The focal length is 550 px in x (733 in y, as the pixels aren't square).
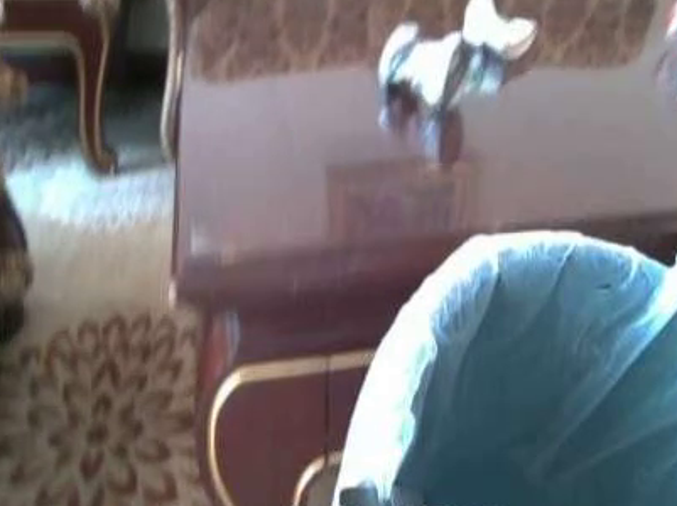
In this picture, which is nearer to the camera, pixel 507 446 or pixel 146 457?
pixel 507 446

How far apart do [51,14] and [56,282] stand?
0.577m

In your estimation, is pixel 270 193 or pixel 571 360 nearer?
pixel 571 360

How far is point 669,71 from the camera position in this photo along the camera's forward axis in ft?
2.416

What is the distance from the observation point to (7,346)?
114.2 cm

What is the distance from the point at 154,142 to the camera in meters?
1.866

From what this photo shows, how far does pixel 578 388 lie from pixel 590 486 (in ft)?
0.132

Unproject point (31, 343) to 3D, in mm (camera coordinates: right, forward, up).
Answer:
(-651, 1166, -144)

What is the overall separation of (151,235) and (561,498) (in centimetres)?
135.5

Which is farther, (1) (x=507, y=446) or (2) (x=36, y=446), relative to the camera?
(2) (x=36, y=446)

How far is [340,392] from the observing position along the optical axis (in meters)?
0.511

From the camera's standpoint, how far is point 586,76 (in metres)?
0.713

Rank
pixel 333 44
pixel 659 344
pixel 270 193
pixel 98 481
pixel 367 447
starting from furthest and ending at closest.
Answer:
pixel 98 481
pixel 333 44
pixel 270 193
pixel 659 344
pixel 367 447

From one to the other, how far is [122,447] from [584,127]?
84.5cm

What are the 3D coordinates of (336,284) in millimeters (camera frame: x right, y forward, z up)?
(-1, 423, -18)

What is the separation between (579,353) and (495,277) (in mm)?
59

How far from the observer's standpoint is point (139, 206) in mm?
1589

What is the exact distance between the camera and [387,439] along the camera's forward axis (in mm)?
211

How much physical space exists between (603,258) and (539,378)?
5.3 centimetres

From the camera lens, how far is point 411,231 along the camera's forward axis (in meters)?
0.439

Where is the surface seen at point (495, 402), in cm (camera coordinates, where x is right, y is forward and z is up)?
(7.8, 26.7, -5.6)

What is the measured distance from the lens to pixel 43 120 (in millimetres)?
1932

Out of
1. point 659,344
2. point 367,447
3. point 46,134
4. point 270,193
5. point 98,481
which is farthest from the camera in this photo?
point 46,134
